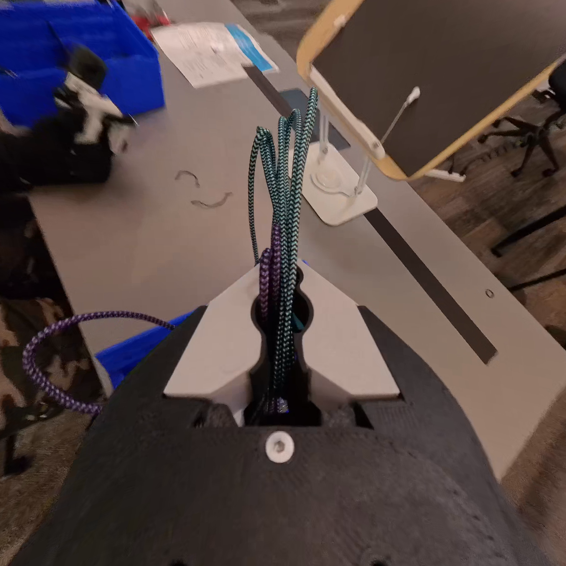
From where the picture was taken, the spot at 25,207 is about 0.463 m away.
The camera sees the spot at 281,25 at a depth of 2.223 m.
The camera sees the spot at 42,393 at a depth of 0.381 m.
